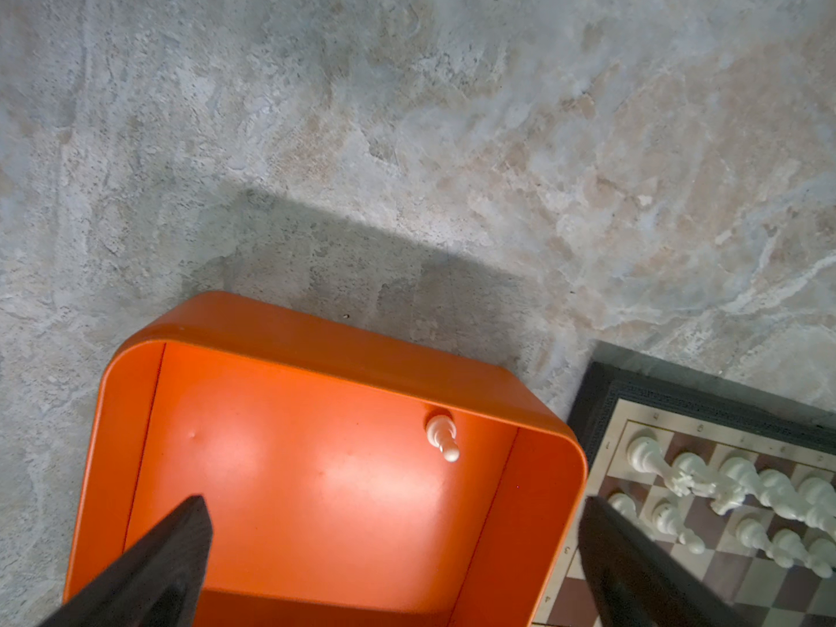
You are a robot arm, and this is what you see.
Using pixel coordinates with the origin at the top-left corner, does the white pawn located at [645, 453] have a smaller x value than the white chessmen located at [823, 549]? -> Yes.
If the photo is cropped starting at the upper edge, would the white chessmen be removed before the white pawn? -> No.
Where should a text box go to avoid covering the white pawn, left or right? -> Left.
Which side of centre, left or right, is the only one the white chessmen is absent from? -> Left.
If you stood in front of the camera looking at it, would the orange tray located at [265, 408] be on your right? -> Yes.
